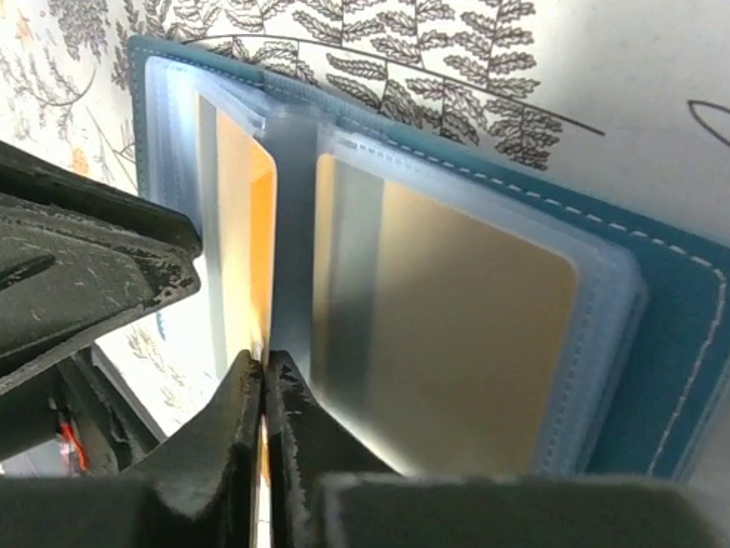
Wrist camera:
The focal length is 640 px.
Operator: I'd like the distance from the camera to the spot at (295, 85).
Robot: 5.3 inches
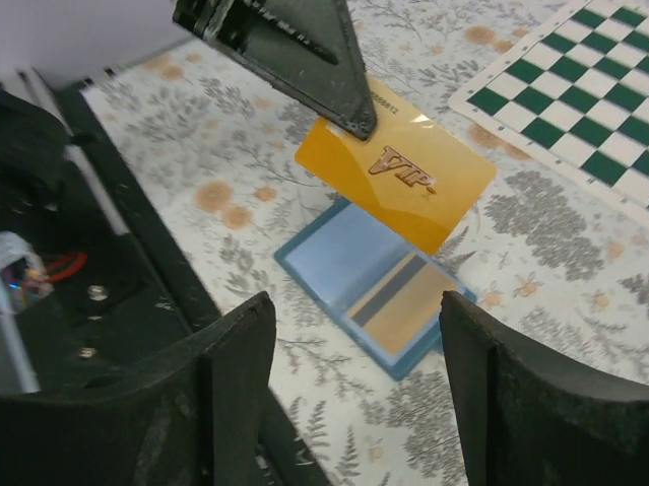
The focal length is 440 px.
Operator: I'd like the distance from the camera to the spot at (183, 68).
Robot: 23.1 inches
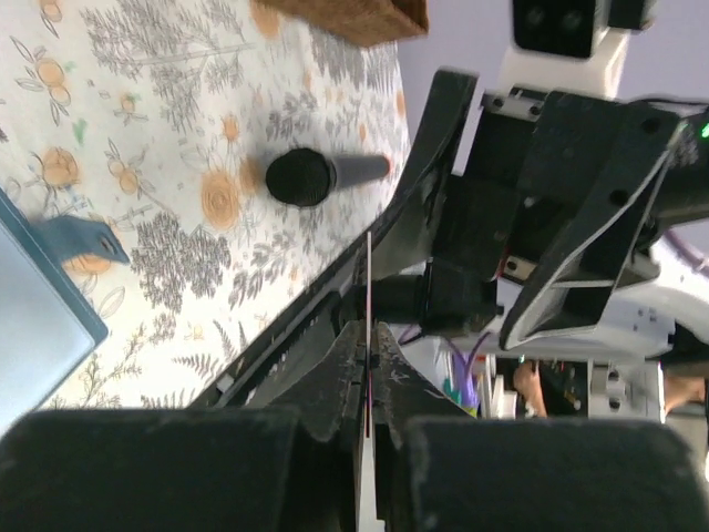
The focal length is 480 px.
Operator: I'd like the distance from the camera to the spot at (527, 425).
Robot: 1.3 inches
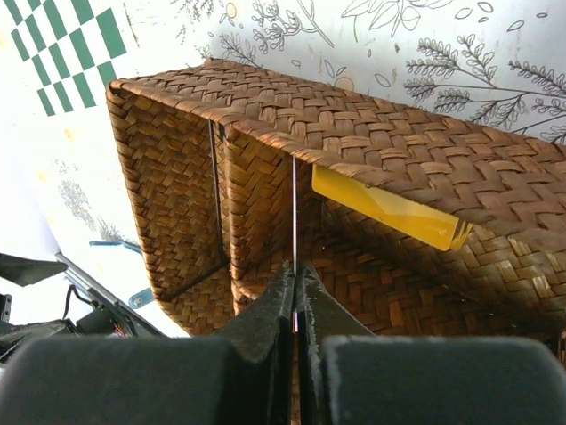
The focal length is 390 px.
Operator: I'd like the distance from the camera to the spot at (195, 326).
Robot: 12.0 inches
